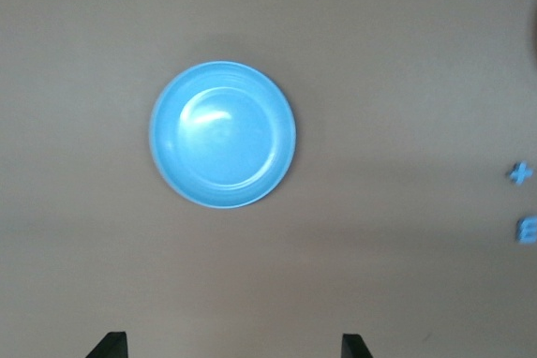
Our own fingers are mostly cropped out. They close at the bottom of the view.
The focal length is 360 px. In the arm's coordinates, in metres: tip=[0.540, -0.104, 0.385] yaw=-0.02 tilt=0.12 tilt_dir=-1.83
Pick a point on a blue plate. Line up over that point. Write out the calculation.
Blue plate: pixel (223, 135)
Where the gripper would land: (257, 205)
Error right in the image ≈ -0.047 m
Error up in the image ≈ 0.104 m
Image right, in the arm's axes = (cos(yaw), sin(yaw)) = (cos(-0.02), sin(-0.02)) = (1.000, -0.020)
Image up, in the arm's axes = (-sin(yaw), cos(yaw)) = (0.020, 1.000)
Move = error right × image right + error up × image up = -0.047 × (1.000, -0.020) + 0.104 × (0.020, 1.000) = (-0.045, 0.105) m
Target = tip + move = (0.540, -0.104) + (-0.045, 0.105) = (0.495, 0.001) m
Length of the move = √((-0.045)² + 0.105²) = 0.114 m
Lined up to begin with (within 0.02 m)? 0.114 ≥ 0.02, so no
